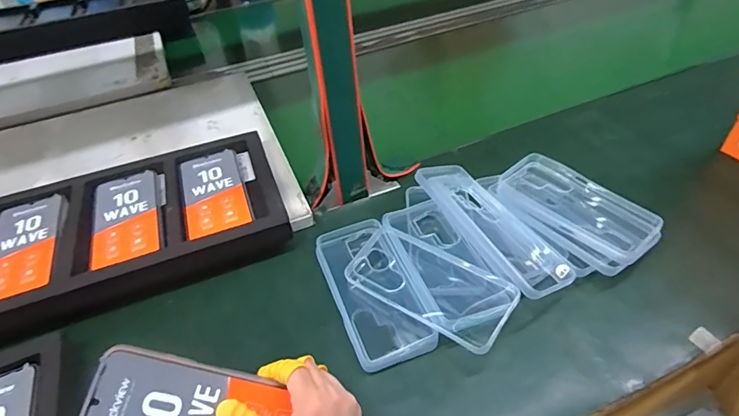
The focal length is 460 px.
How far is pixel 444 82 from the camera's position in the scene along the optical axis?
1.068 meters

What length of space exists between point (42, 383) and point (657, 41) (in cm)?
140.7

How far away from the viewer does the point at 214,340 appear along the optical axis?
473 mm

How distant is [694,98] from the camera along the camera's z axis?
0.726 metres

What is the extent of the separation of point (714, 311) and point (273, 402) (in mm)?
443

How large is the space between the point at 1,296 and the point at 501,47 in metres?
1.022

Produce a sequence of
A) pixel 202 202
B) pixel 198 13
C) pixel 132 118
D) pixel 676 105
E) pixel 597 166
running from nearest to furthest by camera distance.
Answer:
pixel 202 202
pixel 597 166
pixel 676 105
pixel 132 118
pixel 198 13

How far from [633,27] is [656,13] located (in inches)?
2.75

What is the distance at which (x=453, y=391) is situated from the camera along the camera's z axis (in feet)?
1.376

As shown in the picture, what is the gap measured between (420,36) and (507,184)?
61.3cm

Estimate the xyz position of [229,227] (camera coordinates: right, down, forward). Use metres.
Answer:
(-0.162, 0.023, 0.533)

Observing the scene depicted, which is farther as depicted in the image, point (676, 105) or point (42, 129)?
point (42, 129)

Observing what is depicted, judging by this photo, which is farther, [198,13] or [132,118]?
[198,13]

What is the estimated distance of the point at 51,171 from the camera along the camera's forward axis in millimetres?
712

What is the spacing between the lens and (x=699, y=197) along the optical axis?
1.997 feet

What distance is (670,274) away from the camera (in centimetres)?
51.0

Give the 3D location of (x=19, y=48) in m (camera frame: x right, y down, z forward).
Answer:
(-0.802, -0.366, 1.058)

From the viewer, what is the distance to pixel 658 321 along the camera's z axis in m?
0.460

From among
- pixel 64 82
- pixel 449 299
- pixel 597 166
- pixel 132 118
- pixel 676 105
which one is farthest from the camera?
pixel 64 82

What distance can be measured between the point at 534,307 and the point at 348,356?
0.652 feet

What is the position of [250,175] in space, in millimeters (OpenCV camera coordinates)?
(-164, -44, 637)

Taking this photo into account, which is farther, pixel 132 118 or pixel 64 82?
pixel 64 82

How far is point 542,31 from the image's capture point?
110.2 cm
